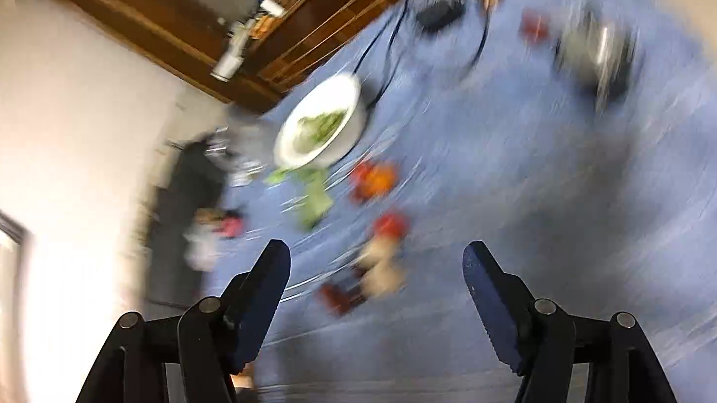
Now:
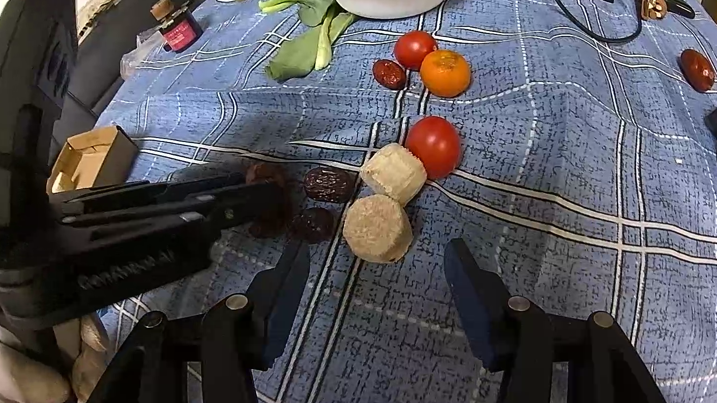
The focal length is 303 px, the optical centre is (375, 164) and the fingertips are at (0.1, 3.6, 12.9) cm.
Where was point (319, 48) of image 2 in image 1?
[320, 196]
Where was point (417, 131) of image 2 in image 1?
[381, 223]
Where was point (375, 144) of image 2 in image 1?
[366, 240]
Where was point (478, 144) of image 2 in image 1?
[413, 210]
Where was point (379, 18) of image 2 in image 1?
[339, 158]
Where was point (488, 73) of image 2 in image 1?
[402, 163]
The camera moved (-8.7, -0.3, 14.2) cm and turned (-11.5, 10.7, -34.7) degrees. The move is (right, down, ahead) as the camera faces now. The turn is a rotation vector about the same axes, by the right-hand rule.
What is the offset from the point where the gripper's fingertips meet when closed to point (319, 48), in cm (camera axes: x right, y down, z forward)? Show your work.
In image 1: (320, 196)
Lens distortion: small
Corrected for the turn = (320, 196) rotated by (11.5, -10.7, 34.7) degrees = (271, 82)
Parallax in x = 271 − 319 = -48 px
Pixels from centre = 271 − 375 = -104 px
Depth = (focal length × move right − pixels from centre × move ahead) ÷ parallax = (303 × (-8.7) − (-104) × 14.2) ÷ (-48) = (-2636.1 − (-1476.8)) ÷ (-48) = -1159.3 ÷ (-48) = 24.2 cm
Right of the camera ≈ -4.8 cm
Down from the camera ≈ -9.9 cm
From the fingertips = (right, down, depth) − fingertips = (-4.8, -9.9, 24.2) − (0.1, 3.6, 12.9) = (-4.9, -13.5, 11.3) cm
Would the fingertips close on that exact spot? no
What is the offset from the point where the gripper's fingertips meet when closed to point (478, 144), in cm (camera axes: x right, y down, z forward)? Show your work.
In image 1: (413, 210)
Lens distortion: small
Corrected for the turn = (413, 210) rotated by (11.5, -10.7, 34.7) degrees = (345, 149)
Parallax in x = 345 − 478 = -133 px
Pixels from centre = 345 − 375 = -30 px
Depth = (focal length × move right − pixels from centre × move ahead) ÷ parallax = (303 × (-8.7) − (-30) × 14.2) ÷ (-133) = (-2636.1 − (-426)) ÷ (-133) = -2210.1 ÷ (-133) = 16.6 cm
Right of the camera ≈ 5.9 cm
Down from the camera ≈ -1.1 cm
From the fingertips = (right, down, depth) − fingertips = (5.9, -1.1, 16.6) − (0.1, 3.6, 12.9) = (5.8, -4.7, 3.7) cm
Would the fingertips close on that exact spot? no
